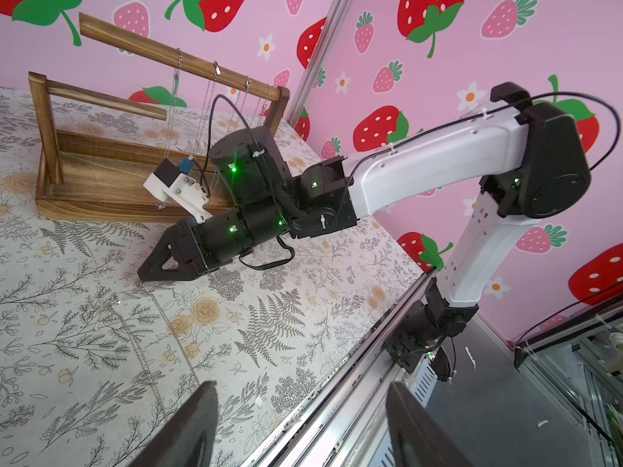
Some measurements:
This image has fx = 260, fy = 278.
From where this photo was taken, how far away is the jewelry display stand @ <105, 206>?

Close to 38.6 cm.

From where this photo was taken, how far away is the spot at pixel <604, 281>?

Close to 57.7 cm.

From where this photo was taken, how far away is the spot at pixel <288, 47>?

Close to 81.2 cm.

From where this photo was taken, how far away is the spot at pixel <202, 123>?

Close to 68.9 cm.

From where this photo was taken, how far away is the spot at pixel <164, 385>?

Close to 30.3 cm.

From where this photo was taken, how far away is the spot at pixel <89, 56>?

Close to 52.7 cm.

